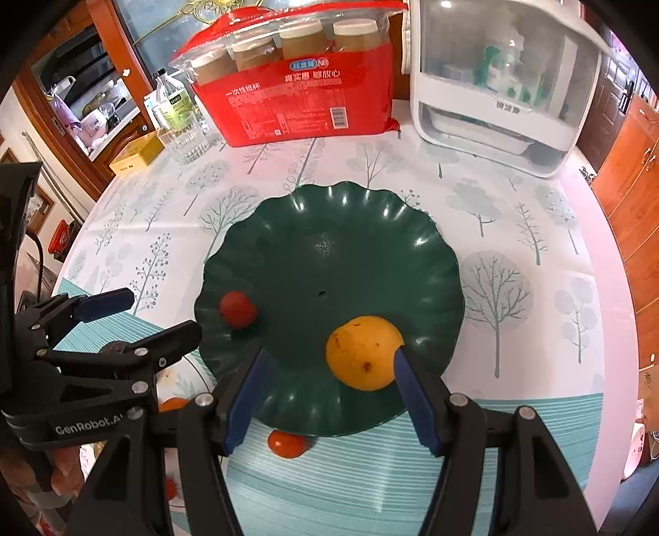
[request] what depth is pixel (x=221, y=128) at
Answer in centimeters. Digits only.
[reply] 33.2
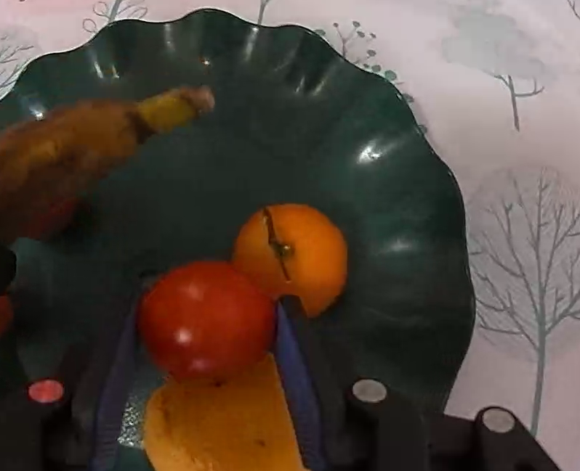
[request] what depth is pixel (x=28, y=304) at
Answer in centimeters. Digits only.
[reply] 16.5
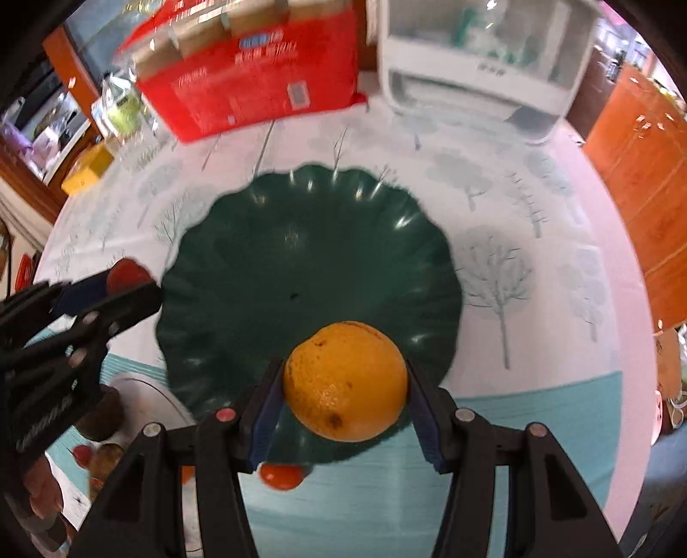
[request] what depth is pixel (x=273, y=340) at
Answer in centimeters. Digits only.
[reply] 18.6
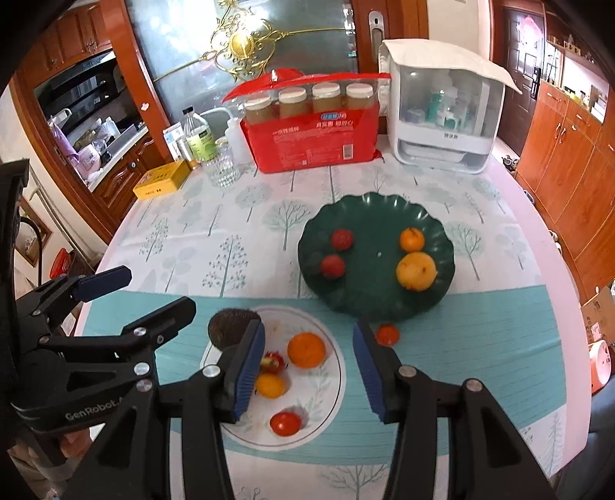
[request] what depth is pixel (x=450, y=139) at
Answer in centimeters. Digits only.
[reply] 37.3
